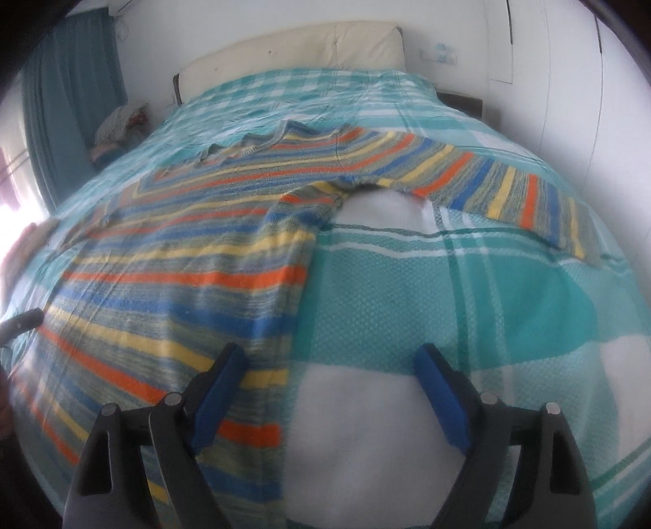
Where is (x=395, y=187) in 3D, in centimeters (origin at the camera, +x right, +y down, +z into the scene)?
(5.8, -7.9, 20.1)

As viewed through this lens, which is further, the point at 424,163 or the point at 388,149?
the point at 388,149

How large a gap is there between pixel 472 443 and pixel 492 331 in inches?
2.82

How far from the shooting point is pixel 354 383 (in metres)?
0.100

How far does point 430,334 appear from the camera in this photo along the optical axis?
0.110 metres

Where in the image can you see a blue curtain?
(68,101)

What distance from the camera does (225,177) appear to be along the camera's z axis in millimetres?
266

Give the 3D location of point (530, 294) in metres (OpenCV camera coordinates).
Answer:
(0.121, 0.009, 0.113)

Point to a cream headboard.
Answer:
(293, 49)

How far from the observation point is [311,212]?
179mm

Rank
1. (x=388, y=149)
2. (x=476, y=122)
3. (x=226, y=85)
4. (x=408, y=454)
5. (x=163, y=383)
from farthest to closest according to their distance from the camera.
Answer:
(x=226, y=85)
(x=476, y=122)
(x=388, y=149)
(x=163, y=383)
(x=408, y=454)

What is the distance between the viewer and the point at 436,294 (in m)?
0.124

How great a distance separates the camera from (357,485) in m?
0.071

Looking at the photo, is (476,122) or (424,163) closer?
(424,163)

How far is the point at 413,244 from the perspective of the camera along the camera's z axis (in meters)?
0.154

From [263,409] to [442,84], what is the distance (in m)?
1.944

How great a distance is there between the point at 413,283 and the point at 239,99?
4.911ft

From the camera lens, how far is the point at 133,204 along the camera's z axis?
294mm

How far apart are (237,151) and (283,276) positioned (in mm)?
291

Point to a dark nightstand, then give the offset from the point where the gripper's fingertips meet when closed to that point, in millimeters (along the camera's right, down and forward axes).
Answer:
[459,101], offset (750, -1044, 879)
